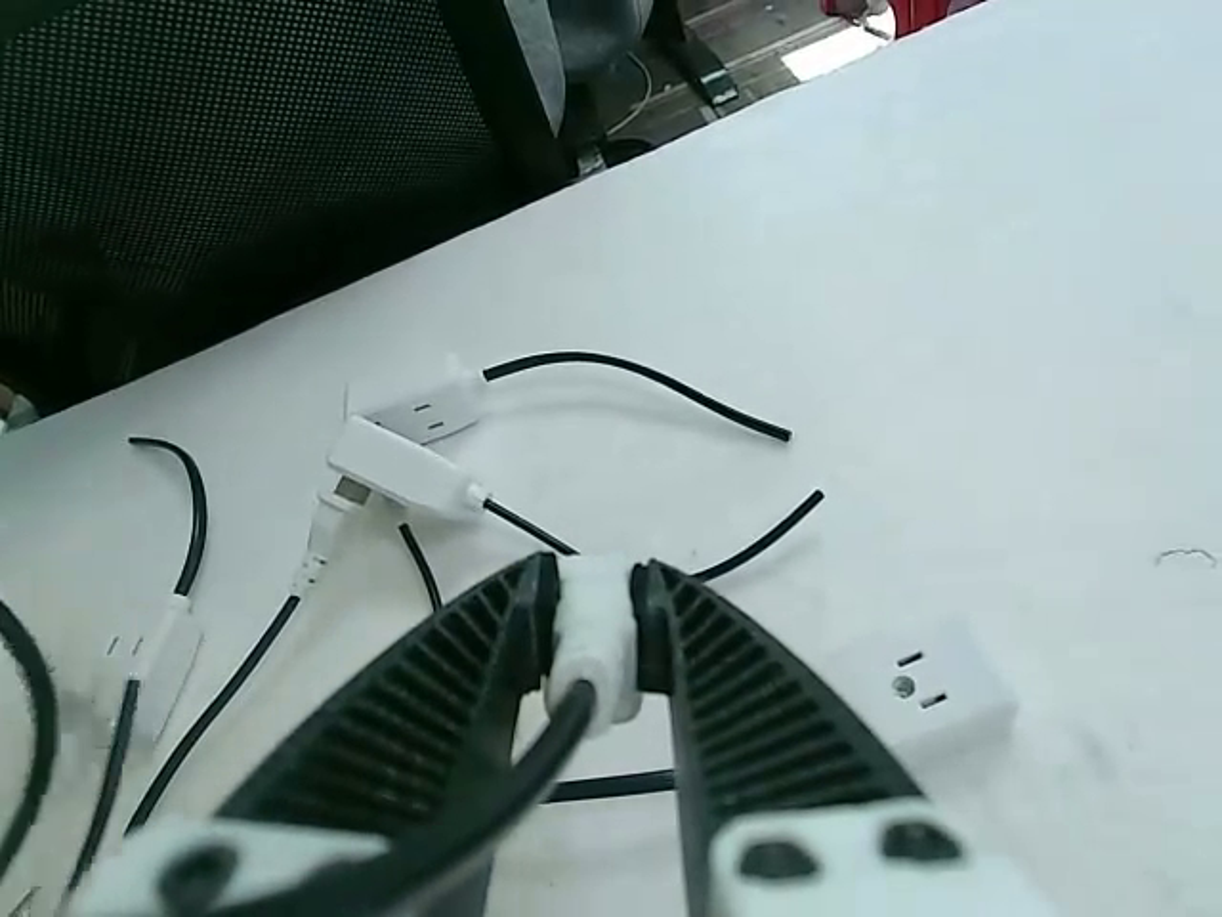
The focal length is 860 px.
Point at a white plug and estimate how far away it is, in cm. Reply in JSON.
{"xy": [596, 660], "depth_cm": 11.8}
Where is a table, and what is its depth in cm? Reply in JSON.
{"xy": [1030, 287], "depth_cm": 30.9}
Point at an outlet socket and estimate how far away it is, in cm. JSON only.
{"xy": [930, 686], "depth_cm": 22.8}
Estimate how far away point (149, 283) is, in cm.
58.0
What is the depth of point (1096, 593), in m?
0.243
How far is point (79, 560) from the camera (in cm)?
37.4
